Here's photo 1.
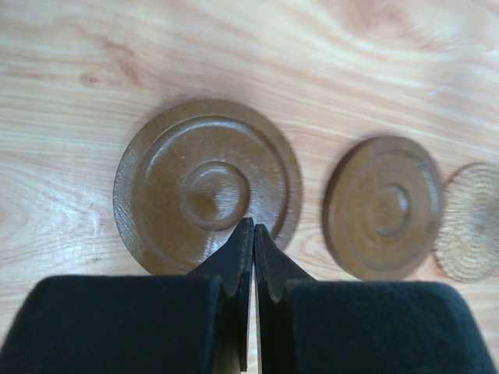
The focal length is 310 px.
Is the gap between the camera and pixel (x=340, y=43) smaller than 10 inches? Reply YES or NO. YES
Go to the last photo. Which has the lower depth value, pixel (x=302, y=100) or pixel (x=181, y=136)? pixel (x=181, y=136)
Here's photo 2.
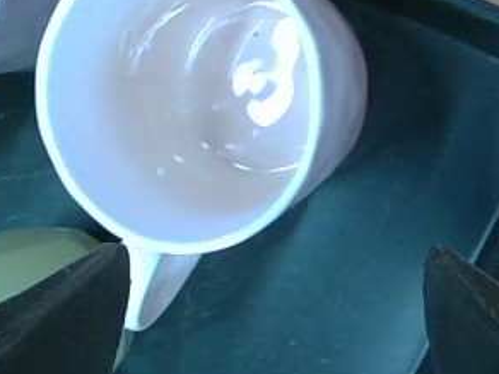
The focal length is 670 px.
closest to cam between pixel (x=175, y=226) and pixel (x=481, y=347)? pixel (x=481, y=347)
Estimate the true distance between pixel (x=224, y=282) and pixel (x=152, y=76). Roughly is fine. 4 inches
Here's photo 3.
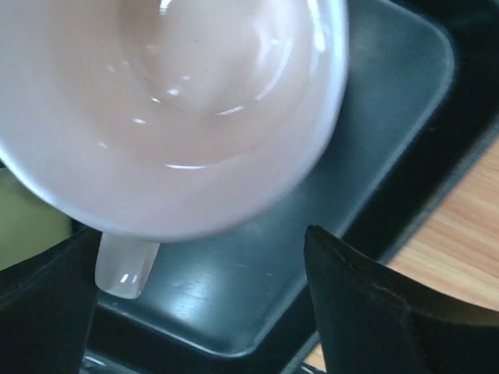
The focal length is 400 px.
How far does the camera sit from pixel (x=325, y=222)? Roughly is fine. 8 inches
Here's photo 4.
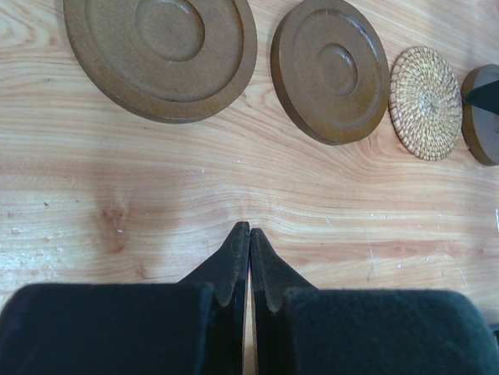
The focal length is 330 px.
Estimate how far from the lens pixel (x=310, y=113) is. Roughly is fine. 9 inches
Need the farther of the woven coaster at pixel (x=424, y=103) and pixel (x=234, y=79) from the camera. the woven coaster at pixel (x=424, y=103)
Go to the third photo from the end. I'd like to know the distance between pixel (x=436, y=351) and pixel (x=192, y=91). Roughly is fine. 6 inches
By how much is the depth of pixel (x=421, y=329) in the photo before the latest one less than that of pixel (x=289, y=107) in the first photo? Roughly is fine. 5 inches
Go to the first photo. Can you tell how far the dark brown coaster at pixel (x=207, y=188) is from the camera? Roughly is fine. 7 inches
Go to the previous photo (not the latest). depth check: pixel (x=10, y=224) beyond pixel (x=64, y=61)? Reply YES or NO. YES
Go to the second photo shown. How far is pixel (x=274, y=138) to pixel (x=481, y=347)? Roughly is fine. 7 inches
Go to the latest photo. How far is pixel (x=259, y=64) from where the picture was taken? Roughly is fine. 9 inches
